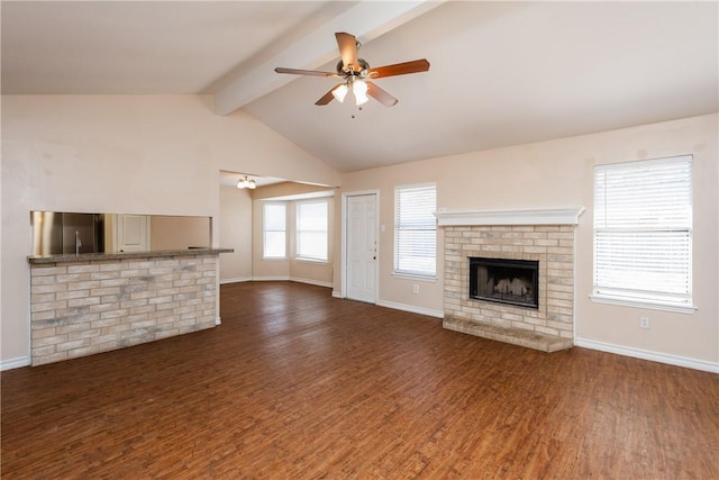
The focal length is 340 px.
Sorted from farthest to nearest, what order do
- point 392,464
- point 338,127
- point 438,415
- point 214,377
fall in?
point 338,127 → point 214,377 → point 438,415 → point 392,464

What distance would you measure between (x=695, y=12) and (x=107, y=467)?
16.3 ft

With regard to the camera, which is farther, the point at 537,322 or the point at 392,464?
the point at 537,322

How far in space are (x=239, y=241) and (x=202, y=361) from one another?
575 cm

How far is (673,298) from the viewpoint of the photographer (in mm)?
3607

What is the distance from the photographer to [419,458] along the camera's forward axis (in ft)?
6.80

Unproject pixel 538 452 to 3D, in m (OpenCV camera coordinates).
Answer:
(1.13, 1.34, 2.13)

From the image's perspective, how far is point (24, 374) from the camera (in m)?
3.25

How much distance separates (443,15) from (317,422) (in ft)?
11.2

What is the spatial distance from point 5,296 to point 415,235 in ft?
17.1

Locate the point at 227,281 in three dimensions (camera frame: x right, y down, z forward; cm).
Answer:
(-343, 108, 876)

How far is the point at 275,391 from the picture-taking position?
291 centimetres

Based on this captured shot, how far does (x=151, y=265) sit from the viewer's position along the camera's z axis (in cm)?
429

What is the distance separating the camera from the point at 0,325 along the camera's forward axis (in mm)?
3359

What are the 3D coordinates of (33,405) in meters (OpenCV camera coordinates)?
(-2.59, 1.31, 2.67)

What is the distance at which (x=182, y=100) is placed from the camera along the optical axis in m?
4.52

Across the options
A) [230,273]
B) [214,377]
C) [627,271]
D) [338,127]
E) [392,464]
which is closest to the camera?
[392,464]

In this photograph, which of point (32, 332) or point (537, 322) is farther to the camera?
point (537, 322)

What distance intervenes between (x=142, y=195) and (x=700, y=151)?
6.30 m

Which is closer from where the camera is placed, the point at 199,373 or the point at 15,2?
the point at 15,2

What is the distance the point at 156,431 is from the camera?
2.33 m

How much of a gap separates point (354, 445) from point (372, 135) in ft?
13.7

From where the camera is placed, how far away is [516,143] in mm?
4566
